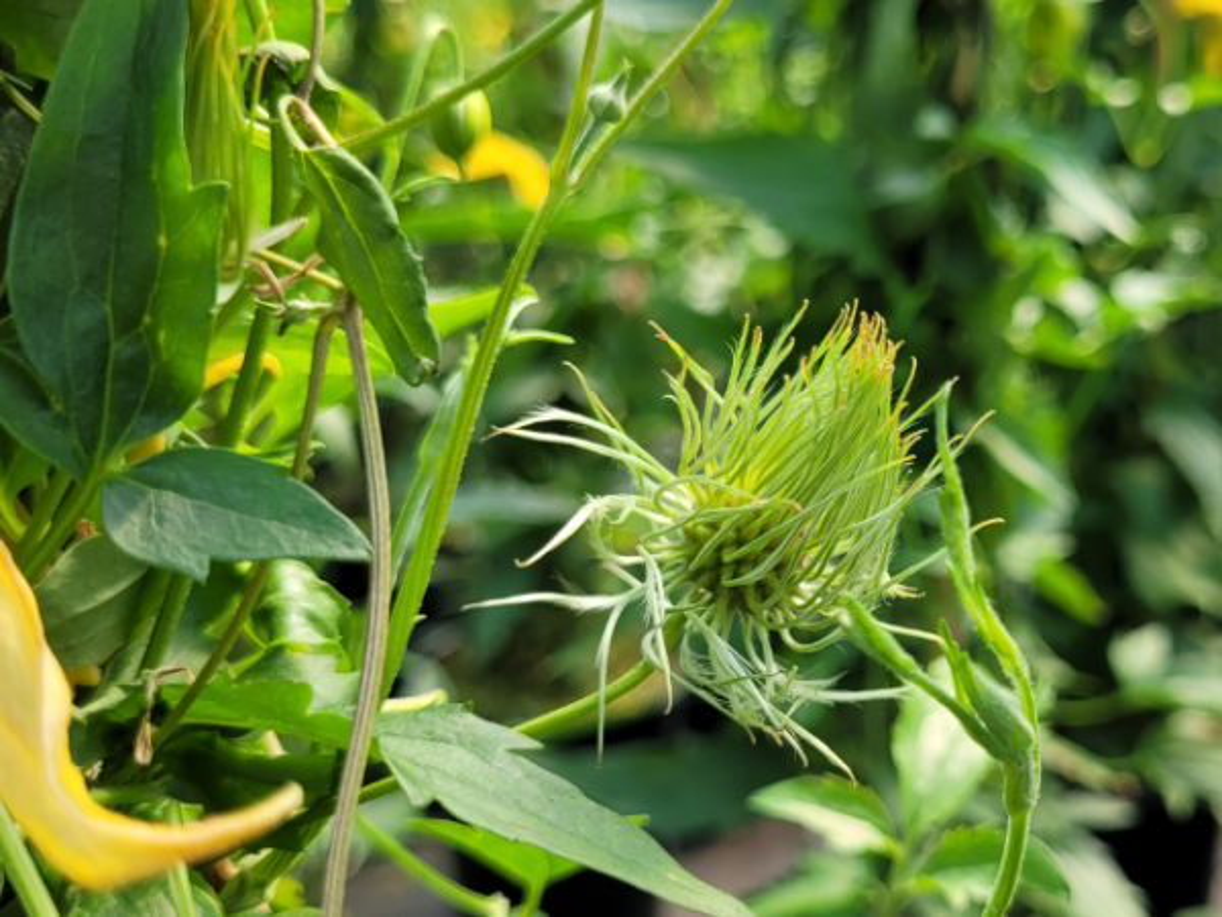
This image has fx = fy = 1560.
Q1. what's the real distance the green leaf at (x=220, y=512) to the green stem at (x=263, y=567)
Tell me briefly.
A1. Close to 1.0 inches.

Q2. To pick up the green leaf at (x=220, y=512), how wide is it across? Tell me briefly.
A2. Probably around 0.5 inches.

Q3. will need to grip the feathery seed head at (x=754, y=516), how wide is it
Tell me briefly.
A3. About 1.9 inches, judging by the image.

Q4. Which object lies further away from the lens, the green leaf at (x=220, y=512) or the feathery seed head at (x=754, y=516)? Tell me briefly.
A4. That's the feathery seed head.

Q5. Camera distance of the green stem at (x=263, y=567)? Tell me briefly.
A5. Maybe 7.3 inches.

